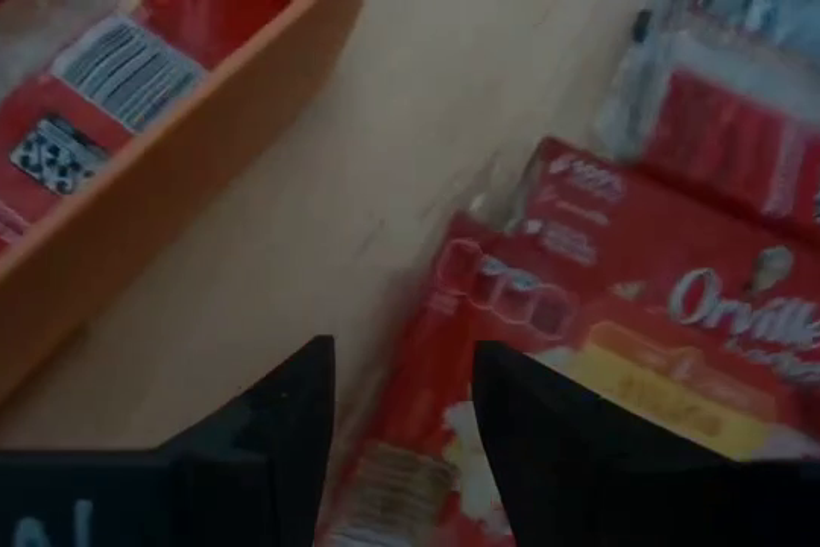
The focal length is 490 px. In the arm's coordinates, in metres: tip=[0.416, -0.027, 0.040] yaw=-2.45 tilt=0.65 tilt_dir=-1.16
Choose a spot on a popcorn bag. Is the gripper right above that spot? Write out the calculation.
Popcorn bag: pixel (141, 58)
Where the gripper would land: (387, 373)
Error right in the picture ≈ -0.072 m
Error up in the picture ≈ 0.090 m
Picture right, in the arm's axes = (cos(yaw), sin(yaw)) = (cos(-2.45), sin(-2.45)) = (-0.770, -0.638)
Picture up, in the arm's axes = (-sin(yaw), cos(yaw)) = (0.638, -0.770)
Move = error right × picture right + error up × picture up = -0.072 × (-0.770, -0.638) + 0.090 × (0.638, -0.770) = (0.113, -0.023) m
New position = tip + move = (0.416, -0.027) + (0.113, -0.023) = (0.529, -0.050) m
Distance to move = √(0.113² + (-0.023)²) = 0.115 m
Lined up (within 0.02 m)? 0.115 ≥ 0.02, so no
